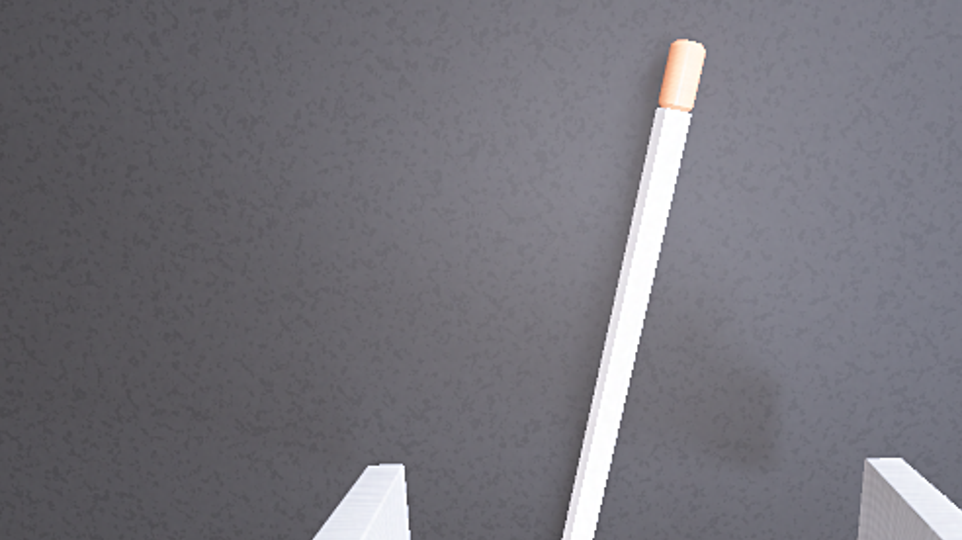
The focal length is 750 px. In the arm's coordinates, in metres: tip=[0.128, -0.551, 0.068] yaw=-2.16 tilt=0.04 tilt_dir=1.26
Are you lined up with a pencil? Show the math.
Pencil: at (630, 302)
Spot straight below the gripper: (628, 446)
Gap right in the image ≈ -0.001 m
Gap up in the image ≈ 0.037 m
Image right, in the arm's axes = (cos(yaw), sin(yaw)) = (cos(-2.16), sin(-2.16)) = (-0.556, -0.831)
Image up, in the arm's axes = (-sin(yaw), cos(yaw)) = (0.831, -0.556)
Move = gap right · image right + gap up · image up = -0.001 · (-0.556, -0.831) + 0.037 · (0.831, -0.556) = (0.031, -0.020) m
Target = tip + move = (0.128, -0.551) + (0.031, -0.020) = (0.159, -0.571) m
Length of the move = √(0.031² + (-0.020)²) = 0.037 m
Lined up (within 0.02 m)? 0.037 ≥ 0.02, so no
